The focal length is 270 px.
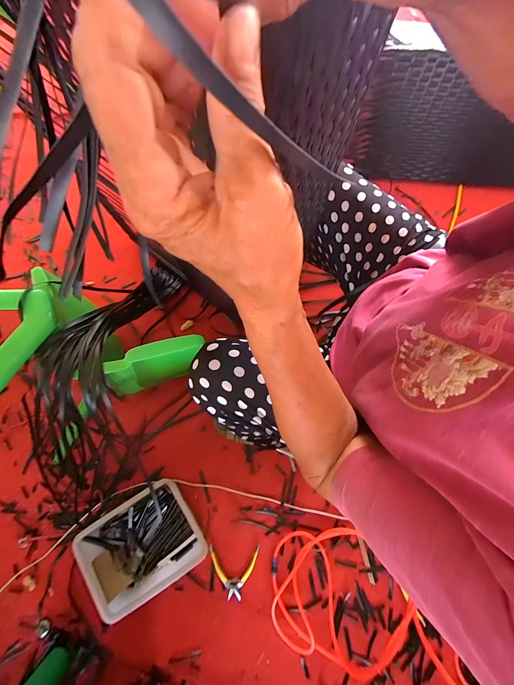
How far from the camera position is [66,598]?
2.209ft

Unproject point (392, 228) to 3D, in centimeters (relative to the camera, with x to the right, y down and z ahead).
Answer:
(21.9, -18.6, 43.3)

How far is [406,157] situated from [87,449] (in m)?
1.30

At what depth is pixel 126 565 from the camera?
690 mm

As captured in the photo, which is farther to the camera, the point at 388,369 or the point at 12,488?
the point at 12,488

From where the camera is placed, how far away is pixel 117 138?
3.33 inches

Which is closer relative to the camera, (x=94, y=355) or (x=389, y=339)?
(x=389, y=339)

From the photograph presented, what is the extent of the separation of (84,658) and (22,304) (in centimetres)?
80.8

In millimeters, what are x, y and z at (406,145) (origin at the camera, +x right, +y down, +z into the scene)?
(468, -616, 837)

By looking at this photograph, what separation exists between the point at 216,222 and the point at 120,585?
866 mm

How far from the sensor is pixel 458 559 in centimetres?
14.5

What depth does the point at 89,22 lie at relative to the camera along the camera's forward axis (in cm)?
7.0

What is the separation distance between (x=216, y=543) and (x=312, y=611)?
0.29 m

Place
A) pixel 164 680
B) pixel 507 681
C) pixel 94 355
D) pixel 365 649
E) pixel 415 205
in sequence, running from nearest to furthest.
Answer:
pixel 507 681 → pixel 94 355 → pixel 164 680 → pixel 365 649 → pixel 415 205

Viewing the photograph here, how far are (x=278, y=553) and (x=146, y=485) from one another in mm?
388

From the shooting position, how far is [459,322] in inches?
7.81

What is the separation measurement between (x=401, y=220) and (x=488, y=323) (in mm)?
326

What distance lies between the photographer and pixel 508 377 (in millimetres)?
155

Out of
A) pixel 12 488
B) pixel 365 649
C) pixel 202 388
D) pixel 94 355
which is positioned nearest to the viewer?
pixel 202 388

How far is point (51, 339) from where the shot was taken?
19.69 inches

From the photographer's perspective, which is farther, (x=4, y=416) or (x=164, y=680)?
(x=4, y=416)

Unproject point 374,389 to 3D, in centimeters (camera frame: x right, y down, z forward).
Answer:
(11.5, 4.6, 26.1)

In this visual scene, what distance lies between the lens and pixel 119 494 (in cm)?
71.3
